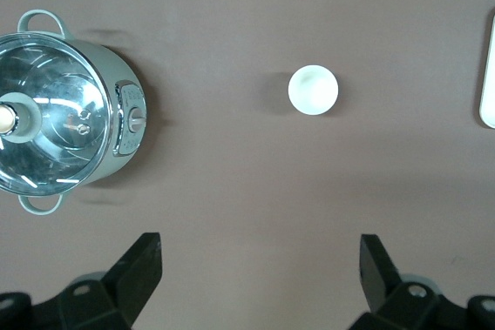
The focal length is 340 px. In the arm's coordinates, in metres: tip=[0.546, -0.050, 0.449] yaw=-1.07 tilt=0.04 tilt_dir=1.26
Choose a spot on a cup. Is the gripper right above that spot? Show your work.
Cup: at (312, 85)
Spot straight below the gripper: (283, 144)
Error right in the picture ≈ 0.052 m
Error up in the picture ≈ 0.103 m
Picture right, in the arm's axes = (cos(yaw), sin(yaw)) = (cos(-1.07), sin(-1.07)) = (0.480, -0.877)
Picture up, in the arm's axes = (-sin(yaw), cos(yaw)) = (0.877, 0.480)
Move = error right × picture right + error up × picture up = 0.052 × (0.480, -0.877) + 0.103 × (0.877, 0.480) = (0.115, 0.004) m
Target = tip + move = (0.546, -0.050) + (0.115, 0.004) = (0.661, -0.046) m
Length of the move = √(0.115² + 0.004²) = 0.115 m
Lined up (within 0.02 m)? 0.115 ≥ 0.02, so no
